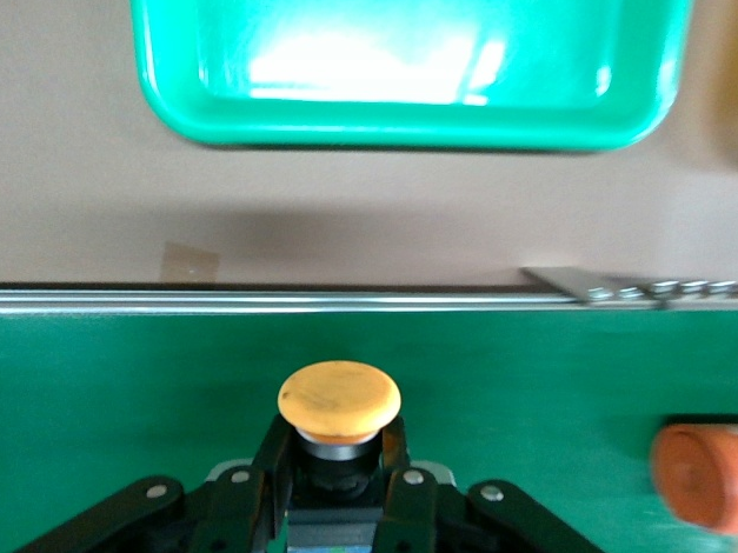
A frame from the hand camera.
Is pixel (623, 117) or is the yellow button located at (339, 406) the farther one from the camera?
pixel (623, 117)
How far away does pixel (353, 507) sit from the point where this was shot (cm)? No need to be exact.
13
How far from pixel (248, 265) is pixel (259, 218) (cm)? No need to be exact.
3
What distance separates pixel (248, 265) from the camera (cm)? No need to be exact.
25
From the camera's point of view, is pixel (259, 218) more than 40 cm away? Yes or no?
no
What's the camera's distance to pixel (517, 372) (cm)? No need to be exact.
20
